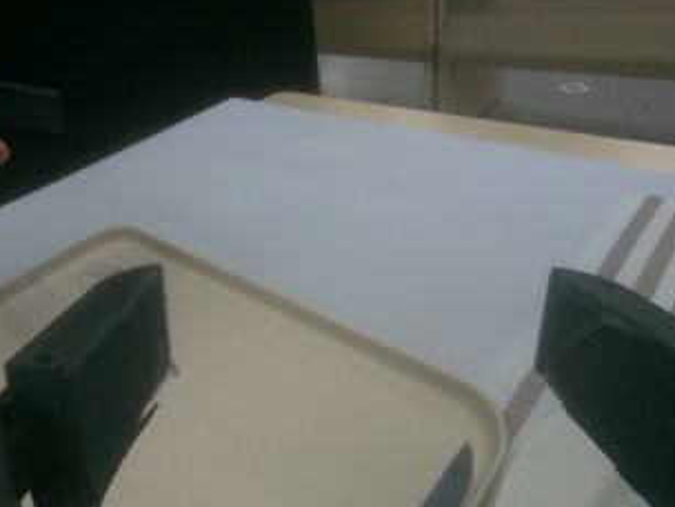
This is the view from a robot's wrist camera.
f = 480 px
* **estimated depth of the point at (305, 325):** 31.4 cm
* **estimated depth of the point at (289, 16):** 132.8 cm
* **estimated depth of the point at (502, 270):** 34.4 cm
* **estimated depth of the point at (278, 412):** 26.4 cm
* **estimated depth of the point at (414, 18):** 175.2 cm
